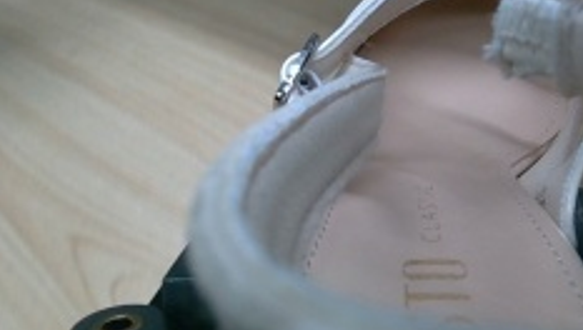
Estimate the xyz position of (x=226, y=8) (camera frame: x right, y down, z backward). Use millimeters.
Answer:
(-34, -85, -309)

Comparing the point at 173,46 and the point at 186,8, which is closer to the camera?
the point at 173,46

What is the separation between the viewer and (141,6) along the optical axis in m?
0.33

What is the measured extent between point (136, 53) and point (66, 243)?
0.12 meters

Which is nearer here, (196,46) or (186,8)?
(196,46)

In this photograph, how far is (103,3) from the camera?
0.34 meters

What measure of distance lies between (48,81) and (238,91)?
4.04 inches

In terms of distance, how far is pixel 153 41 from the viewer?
29.9cm

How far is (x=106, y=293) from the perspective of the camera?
189 mm

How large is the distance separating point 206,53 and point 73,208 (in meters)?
0.10

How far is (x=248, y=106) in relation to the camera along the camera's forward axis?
245 mm

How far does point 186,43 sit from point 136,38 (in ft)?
0.10

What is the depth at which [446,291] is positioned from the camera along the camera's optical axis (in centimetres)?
7.7

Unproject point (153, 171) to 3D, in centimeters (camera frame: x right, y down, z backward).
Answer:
(-5.4, 0.3, -22.8)

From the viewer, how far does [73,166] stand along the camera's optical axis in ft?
0.79

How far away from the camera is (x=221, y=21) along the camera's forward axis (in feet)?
0.98

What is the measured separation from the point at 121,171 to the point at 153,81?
5.9 centimetres

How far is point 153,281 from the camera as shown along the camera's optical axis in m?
0.19

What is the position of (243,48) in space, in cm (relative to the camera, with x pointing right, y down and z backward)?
(-2.2, -5.7, -27.8)

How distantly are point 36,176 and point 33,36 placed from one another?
121 millimetres
